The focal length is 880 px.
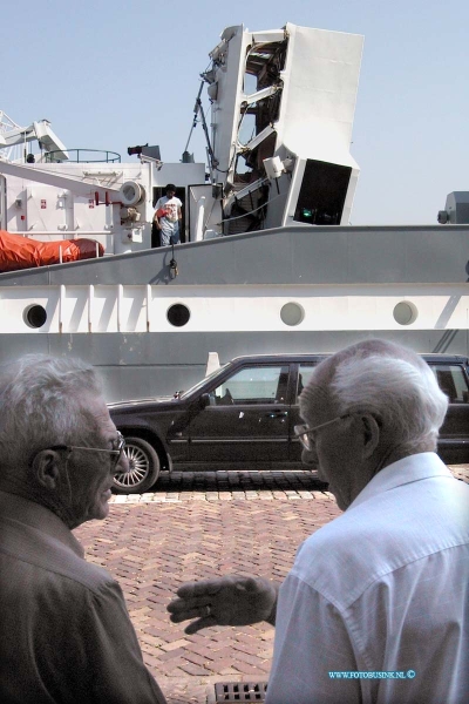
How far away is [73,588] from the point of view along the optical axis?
1.85 metres

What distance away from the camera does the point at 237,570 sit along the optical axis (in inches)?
256

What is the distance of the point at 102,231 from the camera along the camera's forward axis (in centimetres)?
1666

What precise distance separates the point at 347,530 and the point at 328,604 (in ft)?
0.52

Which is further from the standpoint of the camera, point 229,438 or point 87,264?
point 87,264

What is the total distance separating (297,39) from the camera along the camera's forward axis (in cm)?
1639

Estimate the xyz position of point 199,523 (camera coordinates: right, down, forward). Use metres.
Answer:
(-0.33, 1.62, 8.31)

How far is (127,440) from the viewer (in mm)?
9859

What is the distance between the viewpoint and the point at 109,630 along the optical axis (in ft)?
6.14

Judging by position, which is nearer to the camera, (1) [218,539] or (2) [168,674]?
(2) [168,674]

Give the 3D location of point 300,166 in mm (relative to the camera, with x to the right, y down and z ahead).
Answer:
(1176, -3298, 15648)

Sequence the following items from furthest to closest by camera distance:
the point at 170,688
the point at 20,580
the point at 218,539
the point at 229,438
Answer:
the point at 229,438 → the point at 218,539 → the point at 170,688 → the point at 20,580

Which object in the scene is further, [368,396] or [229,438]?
[229,438]

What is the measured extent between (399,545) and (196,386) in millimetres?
8566

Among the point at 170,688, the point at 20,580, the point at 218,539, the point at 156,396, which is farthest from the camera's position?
the point at 156,396

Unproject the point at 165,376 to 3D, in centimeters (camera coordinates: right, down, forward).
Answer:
(-106, 37, 1366)

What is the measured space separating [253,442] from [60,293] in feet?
18.0

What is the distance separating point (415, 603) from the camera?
5.50 ft

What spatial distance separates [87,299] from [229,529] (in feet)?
22.3

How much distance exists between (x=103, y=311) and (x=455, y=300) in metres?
5.60

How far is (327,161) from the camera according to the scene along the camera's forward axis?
16.0m

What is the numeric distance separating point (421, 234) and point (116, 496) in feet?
22.3

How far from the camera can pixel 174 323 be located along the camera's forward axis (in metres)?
14.0
